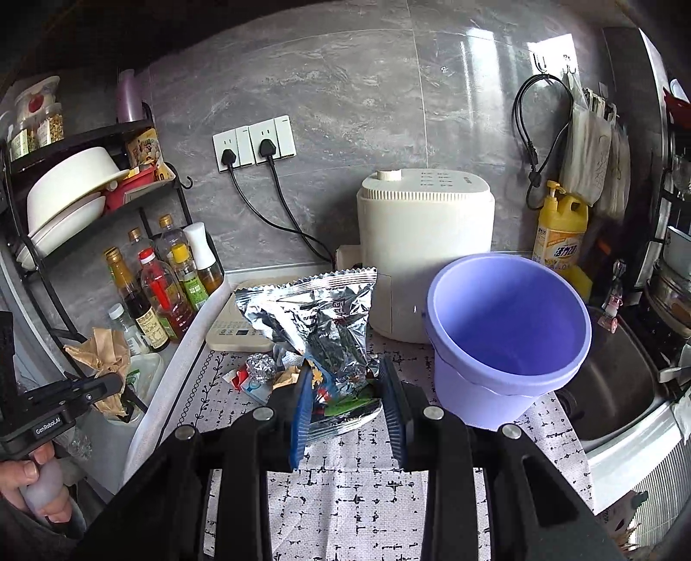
Tell me how far into the scene point column 200, row 235 sits, measured from the camera. I need it in inches. Format: JSON -> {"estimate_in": 20.4}
how far away is point column 337, row 98 from point column 221, row 132
I need it in inches. Format: JSON -> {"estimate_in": 9.9}
At what distance from the camera does point column 403, row 349 appear (inches)? Format: JSON -> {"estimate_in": 17.1}
How far into the scene is point column 489, row 291, counting from the camera (inches)? Format: JSON -> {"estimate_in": 13.0}
